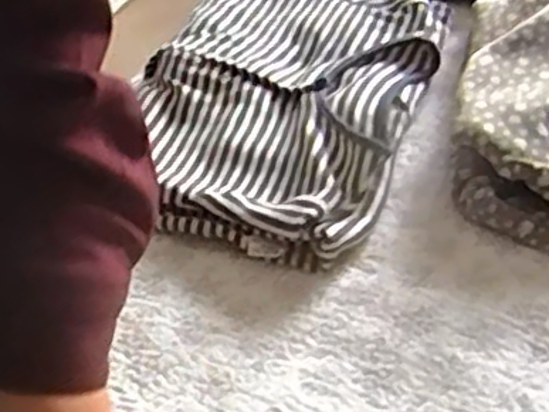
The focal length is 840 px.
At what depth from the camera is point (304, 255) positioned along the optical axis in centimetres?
54.1

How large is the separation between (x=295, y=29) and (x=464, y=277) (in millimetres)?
279

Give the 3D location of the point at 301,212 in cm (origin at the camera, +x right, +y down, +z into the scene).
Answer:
(1.7, 0.4, 52.7)

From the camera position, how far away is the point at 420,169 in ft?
1.998

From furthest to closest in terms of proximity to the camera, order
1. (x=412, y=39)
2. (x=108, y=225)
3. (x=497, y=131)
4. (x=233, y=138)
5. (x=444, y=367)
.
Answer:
(x=412, y=39), (x=233, y=138), (x=497, y=131), (x=444, y=367), (x=108, y=225)

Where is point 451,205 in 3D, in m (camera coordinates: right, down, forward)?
(0.121, 0.000, 0.575)

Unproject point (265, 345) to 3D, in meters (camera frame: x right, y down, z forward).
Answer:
(-0.005, 0.084, 0.502)

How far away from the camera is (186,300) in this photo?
0.529 metres

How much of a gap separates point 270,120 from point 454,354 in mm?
223

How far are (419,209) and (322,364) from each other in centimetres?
14.4

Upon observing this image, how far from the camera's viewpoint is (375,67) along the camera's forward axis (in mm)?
640

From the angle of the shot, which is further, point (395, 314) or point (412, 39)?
point (412, 39)

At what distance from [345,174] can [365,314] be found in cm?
9.8

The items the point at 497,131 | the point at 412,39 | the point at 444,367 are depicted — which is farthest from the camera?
the point at 412,39

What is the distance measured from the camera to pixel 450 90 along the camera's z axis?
2.171ft

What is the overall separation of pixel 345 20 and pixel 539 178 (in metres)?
0.241

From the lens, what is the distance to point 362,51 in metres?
0.667

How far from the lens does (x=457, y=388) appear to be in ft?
1.568

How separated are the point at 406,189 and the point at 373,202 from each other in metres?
0.044

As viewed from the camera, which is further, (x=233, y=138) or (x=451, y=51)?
(x=451, y=51)

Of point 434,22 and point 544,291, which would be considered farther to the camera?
point 434,22

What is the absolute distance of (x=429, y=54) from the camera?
25.92 inches

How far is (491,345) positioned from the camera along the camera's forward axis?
49.6 centimetres
